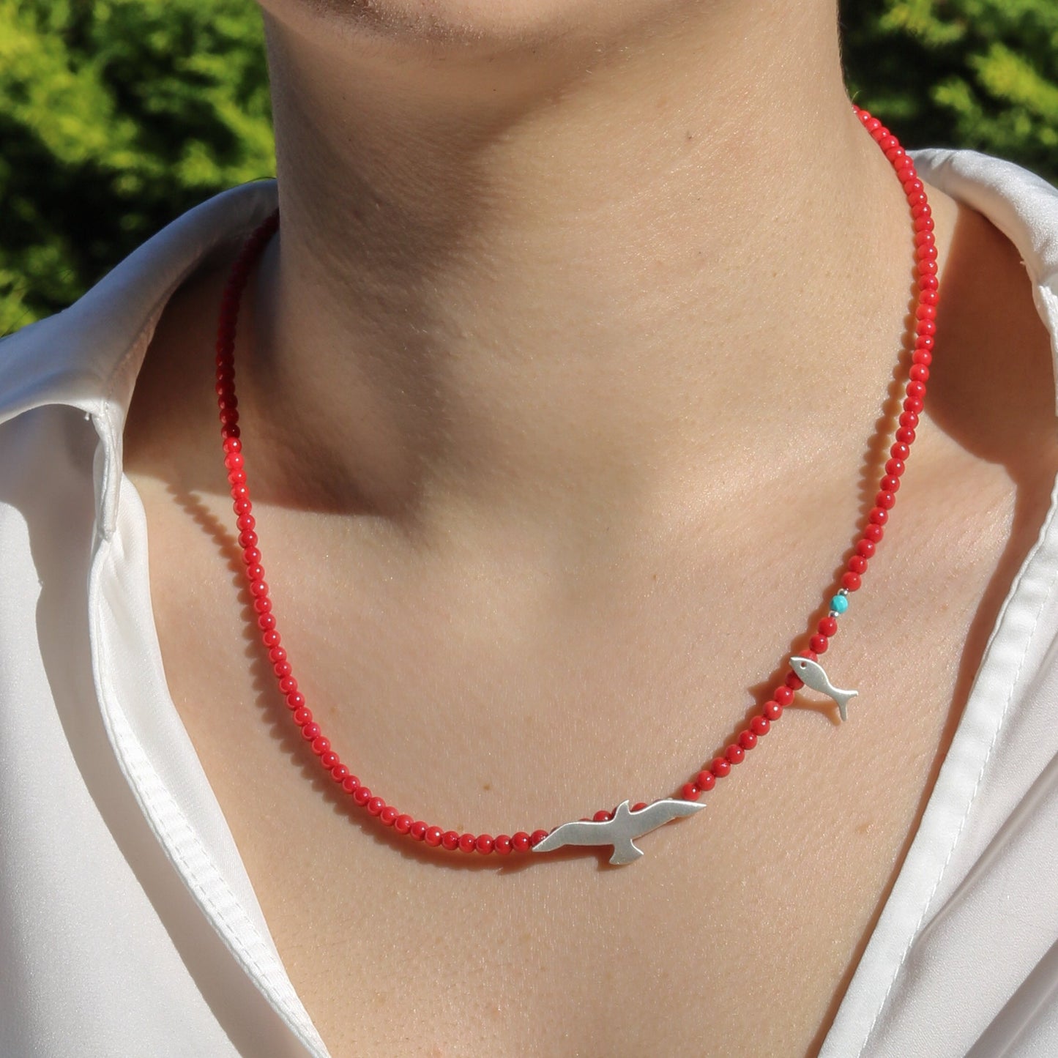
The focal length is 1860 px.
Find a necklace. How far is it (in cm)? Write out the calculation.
Position in the image: (772, 709)
Endpoints: (290, 709), (914, 434)
Span in the image = sqrt((914 - 290)^2 + (709 - 434)^2) = 682 px
Real span ≈ 13.5 cm
Depth = focal length * real span / span in the image = 1860 * 13.5 / 682 = 36.8 cm
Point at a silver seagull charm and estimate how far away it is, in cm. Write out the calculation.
Position in the image: (619, 829)
Endpoints: (532, 850), (703, 807)
Span in the image = sqrt((703 - 532)^2 + (850 - 807)^2) = 176 px
Real span ≈ 3.3 cm
Depth = focal length * real span / span in the image = 1860 * 3.3 / 176 = 34.9 cm
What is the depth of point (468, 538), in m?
0.387
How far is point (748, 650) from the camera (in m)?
0.365
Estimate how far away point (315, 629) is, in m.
0.396
